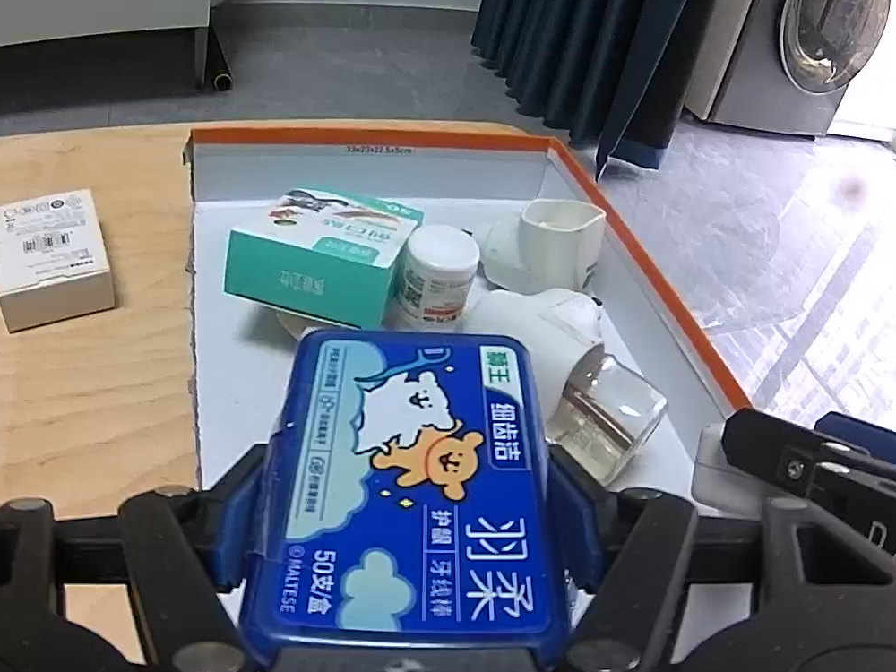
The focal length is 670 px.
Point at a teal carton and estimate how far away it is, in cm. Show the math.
Location: (323, 252)
Edges: (234, 228), (396, 270)
Apparent size = sqrt((396 - 234)^2 + (270 - 228)^2) = 167 px
Actual size ≈ 7.1 cm
Distance = focal length * actual size / apparent size = 670 * 7.1 / 167 = 28.5 cm
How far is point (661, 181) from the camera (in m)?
1.373
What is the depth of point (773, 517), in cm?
8.7
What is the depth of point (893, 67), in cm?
177.0
